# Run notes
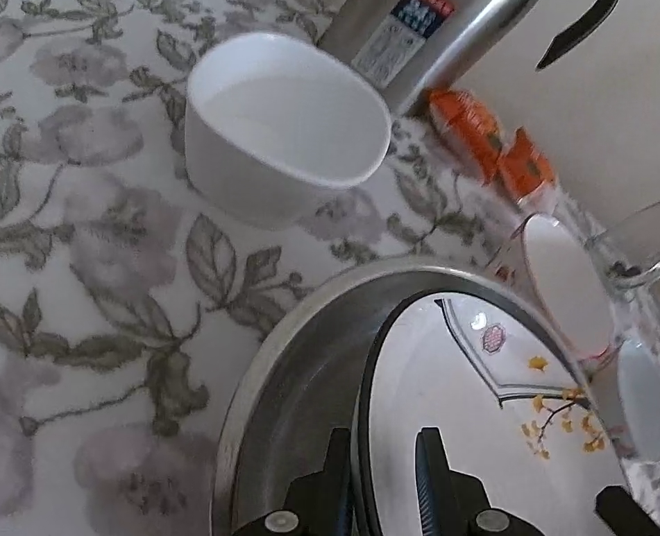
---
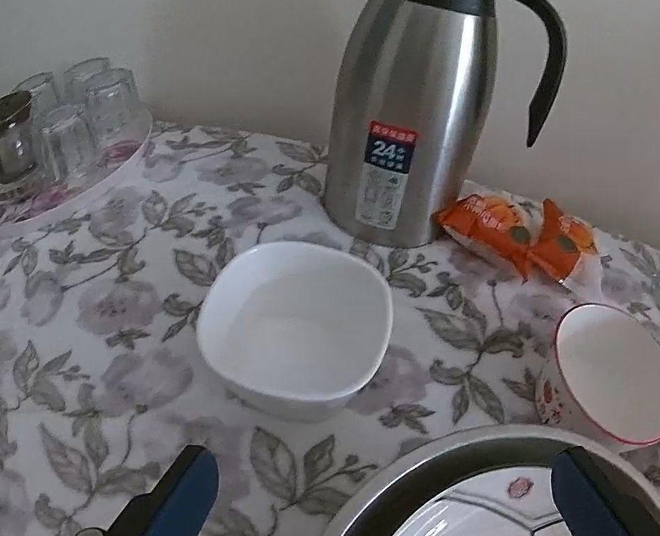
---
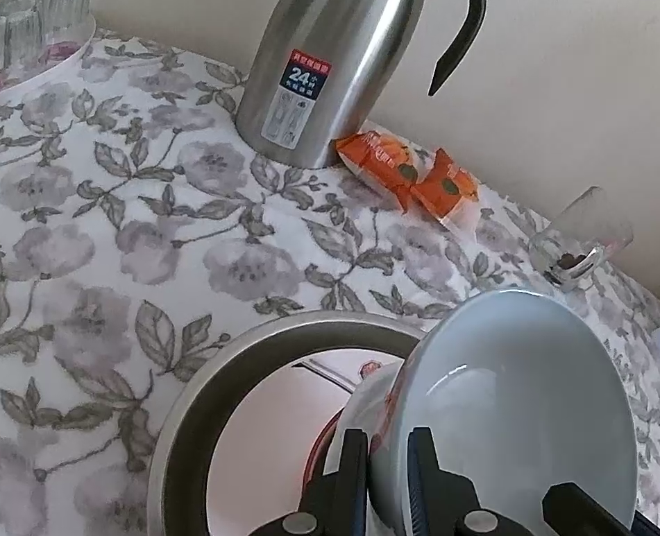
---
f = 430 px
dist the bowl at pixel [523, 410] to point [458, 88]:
45.1 cm
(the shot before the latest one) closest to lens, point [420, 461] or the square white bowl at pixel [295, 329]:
point [420, 461]
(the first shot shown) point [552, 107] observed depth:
45.3 cm
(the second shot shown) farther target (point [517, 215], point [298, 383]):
point [517, 215]
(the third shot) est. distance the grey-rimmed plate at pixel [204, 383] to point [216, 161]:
24.0 cm
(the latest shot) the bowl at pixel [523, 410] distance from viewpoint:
14.4 cm
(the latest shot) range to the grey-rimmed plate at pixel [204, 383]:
19.9 cm
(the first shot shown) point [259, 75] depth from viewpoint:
24.5 cm
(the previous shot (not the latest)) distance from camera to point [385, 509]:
16.9 cm
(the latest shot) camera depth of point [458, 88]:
48.6 cm
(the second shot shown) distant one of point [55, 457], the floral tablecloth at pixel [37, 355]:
the floral tablecloth at pixel [37, 355]
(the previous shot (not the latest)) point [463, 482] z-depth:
18.0 cm
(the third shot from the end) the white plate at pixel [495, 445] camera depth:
17.4 cm
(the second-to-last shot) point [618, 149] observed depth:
40.8 cm
